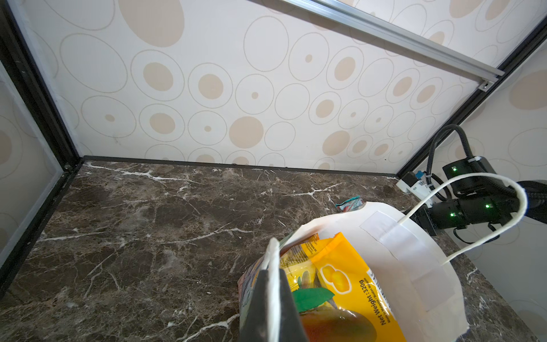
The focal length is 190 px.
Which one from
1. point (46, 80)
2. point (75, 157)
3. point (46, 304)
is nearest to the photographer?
point (46, 304)

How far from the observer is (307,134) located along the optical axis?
2.095 ft

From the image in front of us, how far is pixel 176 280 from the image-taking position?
13.96 inches

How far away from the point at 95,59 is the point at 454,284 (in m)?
0.66

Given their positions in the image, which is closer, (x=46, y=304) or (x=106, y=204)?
(x=46, y=304)

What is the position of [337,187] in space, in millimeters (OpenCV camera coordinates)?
(236, 55, 678)

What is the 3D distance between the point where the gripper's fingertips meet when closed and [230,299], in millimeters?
327

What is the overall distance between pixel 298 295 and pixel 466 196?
1.406 ft

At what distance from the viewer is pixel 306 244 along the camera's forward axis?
9.02 inches

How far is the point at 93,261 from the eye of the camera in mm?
338

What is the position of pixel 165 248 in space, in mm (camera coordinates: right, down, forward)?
(-213, 147, 386)

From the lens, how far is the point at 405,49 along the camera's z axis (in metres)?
0.51

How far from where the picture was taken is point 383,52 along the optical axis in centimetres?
50.3

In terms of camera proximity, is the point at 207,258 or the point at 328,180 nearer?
the point at 207,258

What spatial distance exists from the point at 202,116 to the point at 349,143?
0.52m

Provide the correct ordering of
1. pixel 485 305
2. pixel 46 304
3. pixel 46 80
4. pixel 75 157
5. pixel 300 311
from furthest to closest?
pixel 485 305, pixel 75 157, pixel 46 80, pixel 46 304, pixel 300 311

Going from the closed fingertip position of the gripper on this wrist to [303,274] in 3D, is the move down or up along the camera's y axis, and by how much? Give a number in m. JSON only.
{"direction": "down", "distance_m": 0.058}

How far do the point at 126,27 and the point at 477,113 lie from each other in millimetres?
1071

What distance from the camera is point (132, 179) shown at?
47.0 centimetres

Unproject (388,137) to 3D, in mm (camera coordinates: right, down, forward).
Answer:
(452, -123, 735)

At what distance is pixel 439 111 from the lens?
0.70 metres

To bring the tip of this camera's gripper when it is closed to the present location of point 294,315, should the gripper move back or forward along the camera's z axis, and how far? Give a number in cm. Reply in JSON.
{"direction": "back", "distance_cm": 2.7}

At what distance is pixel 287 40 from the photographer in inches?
17.09

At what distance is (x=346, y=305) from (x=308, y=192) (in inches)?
16.76

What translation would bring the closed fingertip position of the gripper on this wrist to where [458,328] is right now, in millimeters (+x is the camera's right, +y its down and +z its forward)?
(176, 85, 83)

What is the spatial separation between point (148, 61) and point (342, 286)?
1.675ft

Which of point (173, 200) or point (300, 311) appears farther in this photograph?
point (173, 200)
